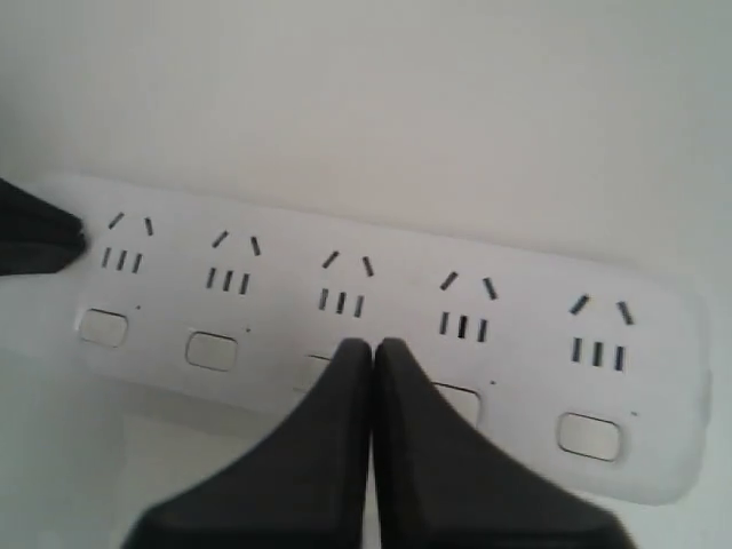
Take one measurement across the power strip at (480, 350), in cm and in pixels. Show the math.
Real size ≈ 22.5 cm
Endpoints: (86, 255), (708, 405)
Apparent size = √((708 − 86)² + (405 − 255)²) = 640 px
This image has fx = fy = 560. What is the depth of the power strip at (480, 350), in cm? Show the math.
Depth = focal length × real size ÷ apparent size = 560 × 22.5 ÷ 640 = 19.7 cm
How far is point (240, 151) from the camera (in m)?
0.256
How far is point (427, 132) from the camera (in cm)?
24.5
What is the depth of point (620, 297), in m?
0.189
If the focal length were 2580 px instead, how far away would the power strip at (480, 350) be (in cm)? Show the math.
Depth = focal length × real size ÷ apparent size = 2580 × 22.5 ÷ 640 = 90.7 cm
